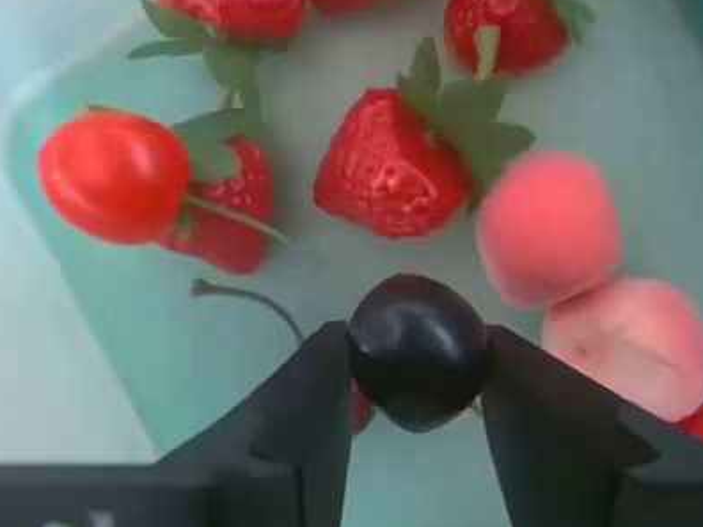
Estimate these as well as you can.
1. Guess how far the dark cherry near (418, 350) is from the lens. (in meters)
0.093 meters
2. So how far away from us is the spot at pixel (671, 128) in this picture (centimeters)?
13.0 centimeters
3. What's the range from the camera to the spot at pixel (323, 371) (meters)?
0.083 meters
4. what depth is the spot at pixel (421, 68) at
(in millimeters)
135 millimeters
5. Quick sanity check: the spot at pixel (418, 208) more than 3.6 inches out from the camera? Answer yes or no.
yes
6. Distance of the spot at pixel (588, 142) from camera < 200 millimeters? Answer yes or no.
yes
